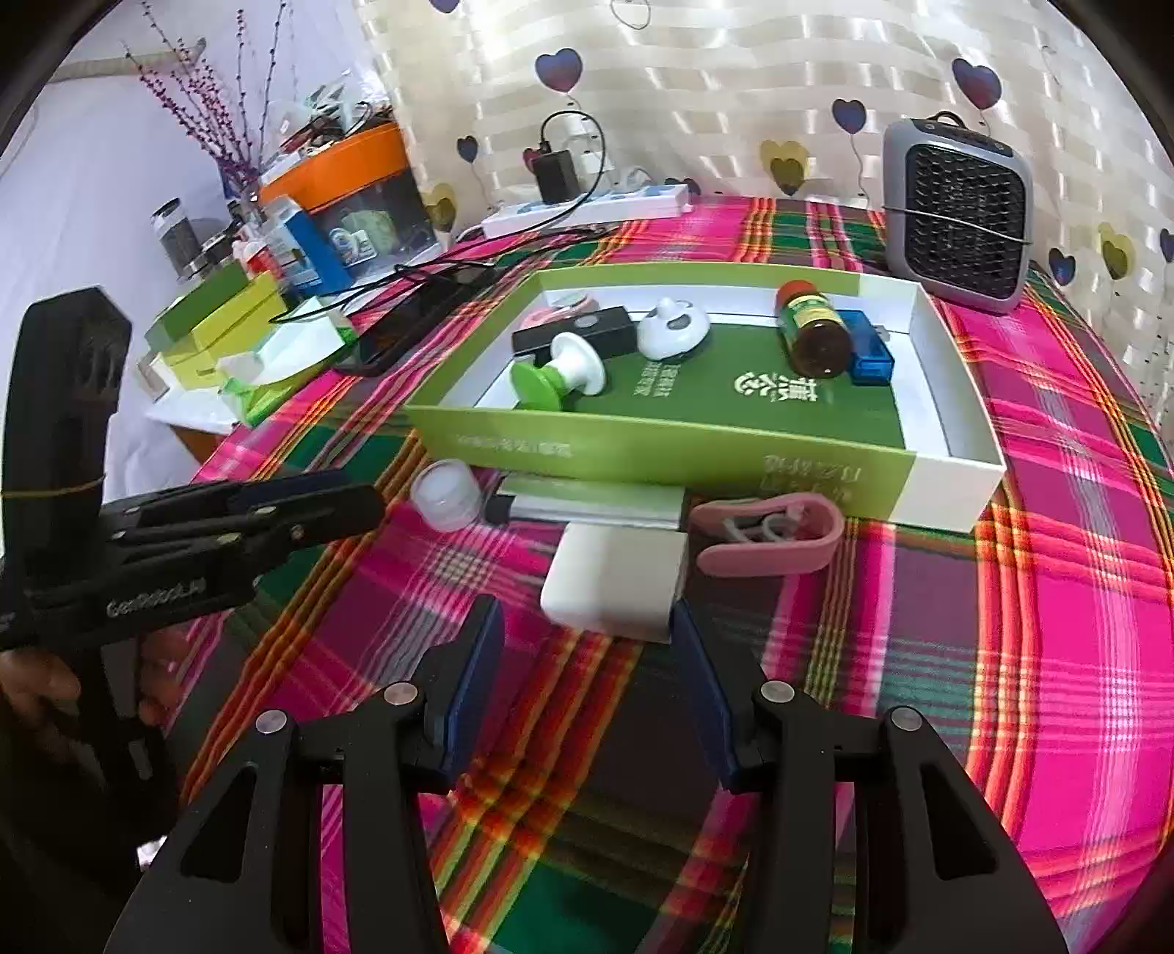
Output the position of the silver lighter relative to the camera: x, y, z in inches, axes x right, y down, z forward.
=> (0.2, 0.2, 6.4)
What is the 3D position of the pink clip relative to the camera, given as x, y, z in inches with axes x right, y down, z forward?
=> (2.3, 0.5, 5.3)
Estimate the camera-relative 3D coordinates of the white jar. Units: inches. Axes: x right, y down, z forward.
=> (-2.1, 0.0, 6.8)
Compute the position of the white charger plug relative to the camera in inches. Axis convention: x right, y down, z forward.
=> (0.4, 1.0, 5.1)
